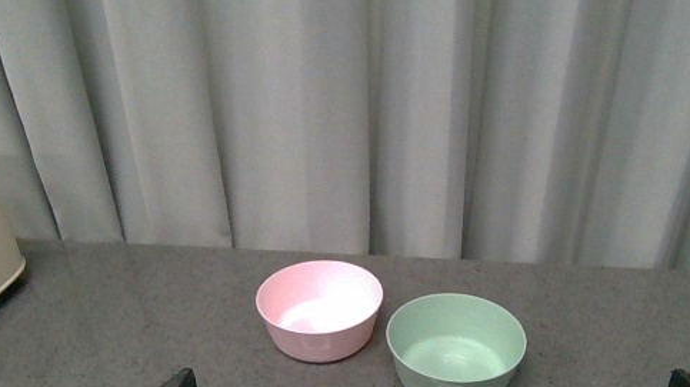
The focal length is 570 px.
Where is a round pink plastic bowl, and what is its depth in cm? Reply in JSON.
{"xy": [317, 306], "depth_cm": 59.3}
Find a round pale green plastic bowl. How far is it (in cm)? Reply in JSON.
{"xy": [456, 346], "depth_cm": 53.4}
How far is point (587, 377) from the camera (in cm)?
50.5
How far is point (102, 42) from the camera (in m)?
0.60
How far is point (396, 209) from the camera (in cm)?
69.3
